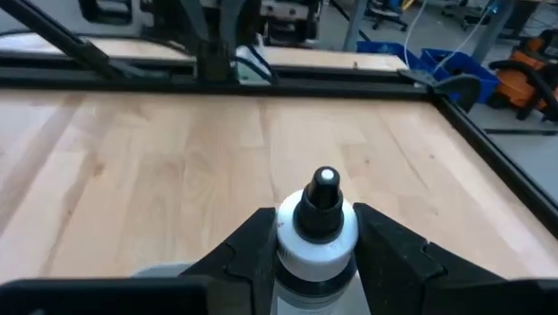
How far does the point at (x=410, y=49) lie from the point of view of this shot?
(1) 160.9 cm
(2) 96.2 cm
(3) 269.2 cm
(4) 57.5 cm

3

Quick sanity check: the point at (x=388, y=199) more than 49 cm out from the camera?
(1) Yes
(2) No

2

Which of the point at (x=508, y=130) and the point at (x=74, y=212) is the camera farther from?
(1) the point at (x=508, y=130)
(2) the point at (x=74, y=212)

1

